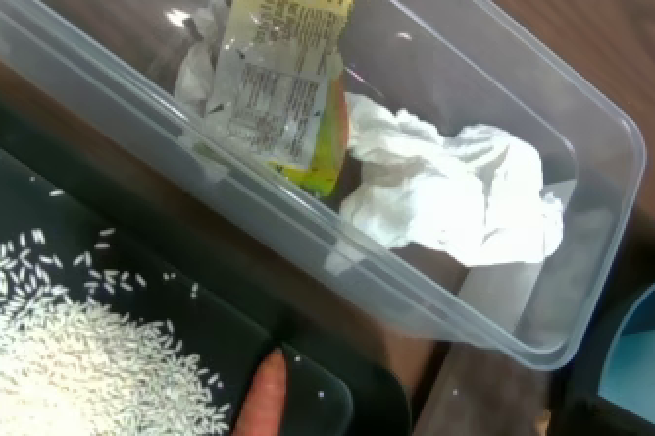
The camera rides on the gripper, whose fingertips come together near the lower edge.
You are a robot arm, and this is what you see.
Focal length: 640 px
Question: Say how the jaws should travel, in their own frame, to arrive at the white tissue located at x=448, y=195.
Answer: right by 3.8 inches, down by 2.3 inches and forward by 8.1 inches

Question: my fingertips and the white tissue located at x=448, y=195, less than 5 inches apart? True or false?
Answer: false

